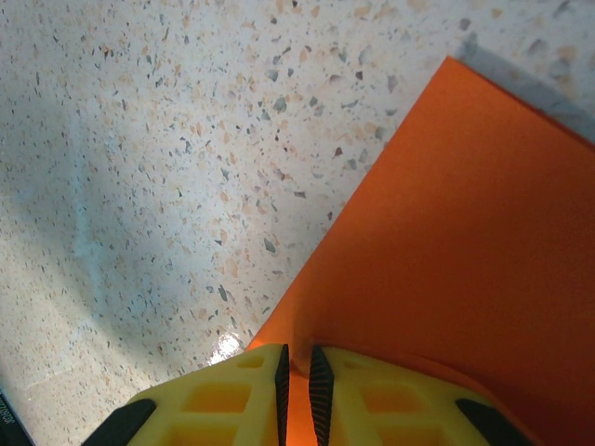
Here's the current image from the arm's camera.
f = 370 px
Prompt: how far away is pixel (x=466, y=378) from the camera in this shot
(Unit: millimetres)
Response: I'd estimate 68 mm.

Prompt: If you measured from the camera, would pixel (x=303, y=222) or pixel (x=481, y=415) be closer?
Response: That would be pixel (x=481, y=415).

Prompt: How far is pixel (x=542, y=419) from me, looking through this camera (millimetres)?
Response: Approximately 62 mm.

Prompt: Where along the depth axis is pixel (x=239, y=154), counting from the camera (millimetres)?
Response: Approximately 96 mm.

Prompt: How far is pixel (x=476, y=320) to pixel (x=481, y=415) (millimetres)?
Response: ~16 mm

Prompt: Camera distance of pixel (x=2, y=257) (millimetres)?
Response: I'd estimate 253 mm.

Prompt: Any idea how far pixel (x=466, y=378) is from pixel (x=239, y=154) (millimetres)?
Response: Around 72 mm, point to point.

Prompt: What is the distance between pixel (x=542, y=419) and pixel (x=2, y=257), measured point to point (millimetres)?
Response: It comes to 316 mm.

